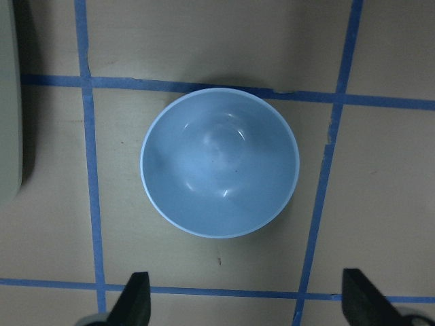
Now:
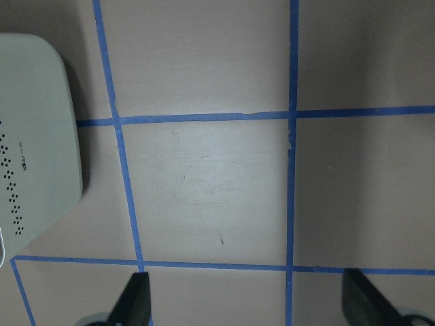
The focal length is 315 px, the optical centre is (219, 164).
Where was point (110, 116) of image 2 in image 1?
[77, 73]
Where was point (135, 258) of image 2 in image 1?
[94, 280]
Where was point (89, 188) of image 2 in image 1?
[32, 178]
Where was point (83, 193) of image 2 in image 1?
[23, 184]
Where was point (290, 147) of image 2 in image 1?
[329, 142]
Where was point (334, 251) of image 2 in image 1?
hidden
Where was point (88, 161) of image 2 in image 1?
[34, 138]
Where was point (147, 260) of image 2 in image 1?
[110, 283]
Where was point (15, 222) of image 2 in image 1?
out of view
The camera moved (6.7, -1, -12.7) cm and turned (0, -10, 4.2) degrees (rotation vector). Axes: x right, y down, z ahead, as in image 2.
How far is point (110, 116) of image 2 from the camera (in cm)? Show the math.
Same point in image 1: (77, 73)
Lens distortion: small
Without the rotation = (77, 73) rotated by (0, 10, -4.2) degrees = (133, 87)
Disparity in y = 87 - 116 = -29 px
Pixels from centre = 87 - 164 = -77 px
Depth = (focal length × move down - pixels from centre × move ahead) / disparity = (315 × (-1) - (-77) × (-12.7)) / (-29) = (-315 - 977.9) / (-29) = -1292.9 / (-29) = 44.6 cm
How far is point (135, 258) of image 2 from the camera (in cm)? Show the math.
Same point in image 1: (94, 280)
Lens distortion: small
Without the rotation = (94, 280) rotated by (0, 10, -4.2) degrees = (162, 281)
Disparity in x = 162 - 135 = 27 px
Pixels from centre = 162 - 219 = -57 px
Depth = (focal length × move right - pixels from centre × move ahead) / disparity = (315 × 6.7 - (-57) × (-12.7)) / 27 = (2110.5 - 723.9) / 27 = 1386.6 / 27 = 51.4 cm
